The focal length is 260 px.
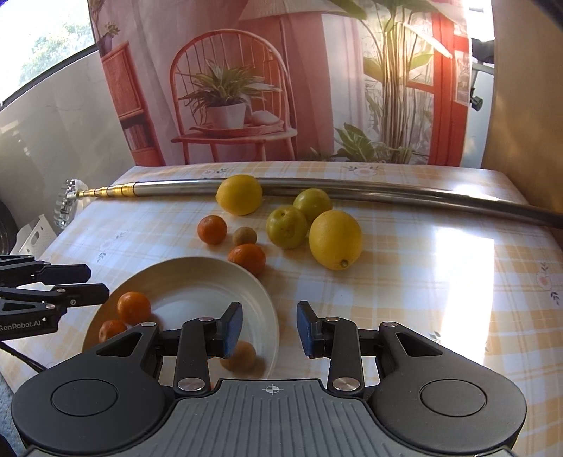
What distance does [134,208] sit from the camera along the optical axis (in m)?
0.45

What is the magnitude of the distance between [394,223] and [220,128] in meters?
0.69

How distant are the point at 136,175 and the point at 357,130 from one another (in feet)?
1.98

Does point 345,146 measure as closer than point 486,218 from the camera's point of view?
No

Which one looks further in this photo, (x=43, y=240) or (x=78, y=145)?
(x=78, y=145)

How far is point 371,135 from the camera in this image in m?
0.65

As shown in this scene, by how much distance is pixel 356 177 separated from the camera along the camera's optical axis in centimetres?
40.7

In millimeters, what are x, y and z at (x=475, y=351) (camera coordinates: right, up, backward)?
(183, -93, -167)

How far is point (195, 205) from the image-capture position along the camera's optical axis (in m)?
0.41

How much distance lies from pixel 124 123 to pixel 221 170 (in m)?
0.73

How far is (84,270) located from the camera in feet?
0.70

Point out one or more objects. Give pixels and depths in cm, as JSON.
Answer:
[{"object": "metal pole", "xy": [387, 191], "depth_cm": 32.5}]

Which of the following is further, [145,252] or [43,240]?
[43,240]

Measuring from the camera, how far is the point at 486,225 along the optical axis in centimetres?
27.2

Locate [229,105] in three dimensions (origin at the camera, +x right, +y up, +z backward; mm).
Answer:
(-123, 437, -730)

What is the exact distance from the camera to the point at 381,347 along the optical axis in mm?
83

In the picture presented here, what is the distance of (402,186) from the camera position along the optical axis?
0.32m

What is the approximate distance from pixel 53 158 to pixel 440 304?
1.60 m
